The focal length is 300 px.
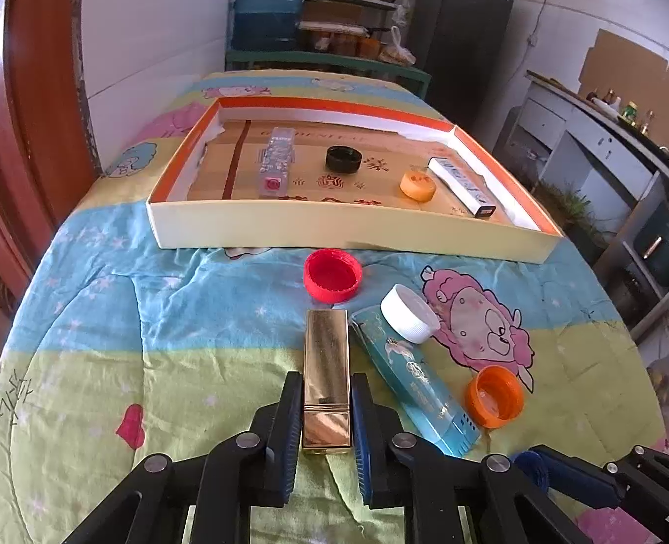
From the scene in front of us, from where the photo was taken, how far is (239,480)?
2.32 inches

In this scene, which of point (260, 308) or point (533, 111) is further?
point (533, 111)

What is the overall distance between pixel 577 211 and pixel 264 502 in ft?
5.133

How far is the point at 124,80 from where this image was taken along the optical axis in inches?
9.45

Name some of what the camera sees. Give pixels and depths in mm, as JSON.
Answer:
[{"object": "white box", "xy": [461, 186], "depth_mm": 256}, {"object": "shiny gold box", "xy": [327, 374], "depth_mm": 114}, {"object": "white cap", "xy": [409, 310], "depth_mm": 135}, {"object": "black cap", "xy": [343, 159], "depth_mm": 258}, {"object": "teal box", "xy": [411, 379], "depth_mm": 123}, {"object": "orange cap", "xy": [417, 186], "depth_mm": 236}]

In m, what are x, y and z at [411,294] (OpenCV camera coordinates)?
(0.039, 0.011, 0.152)

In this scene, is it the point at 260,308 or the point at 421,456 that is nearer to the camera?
the point at 421,456

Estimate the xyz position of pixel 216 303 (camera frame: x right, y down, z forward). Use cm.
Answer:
(-5.9, 1.5, 14.4)

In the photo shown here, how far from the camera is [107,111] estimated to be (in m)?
0.223

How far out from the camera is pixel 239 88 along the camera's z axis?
0.459 m

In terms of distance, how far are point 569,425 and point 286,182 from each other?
245 mm

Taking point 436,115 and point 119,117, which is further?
point 436,115

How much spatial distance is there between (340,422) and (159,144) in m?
0.314

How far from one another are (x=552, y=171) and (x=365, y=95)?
47.01 inches

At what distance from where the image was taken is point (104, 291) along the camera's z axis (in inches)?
5.39

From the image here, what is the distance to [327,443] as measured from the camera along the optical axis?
9.9 centimetres

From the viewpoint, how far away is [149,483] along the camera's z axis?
0.051 meters

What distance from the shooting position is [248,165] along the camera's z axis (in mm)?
236
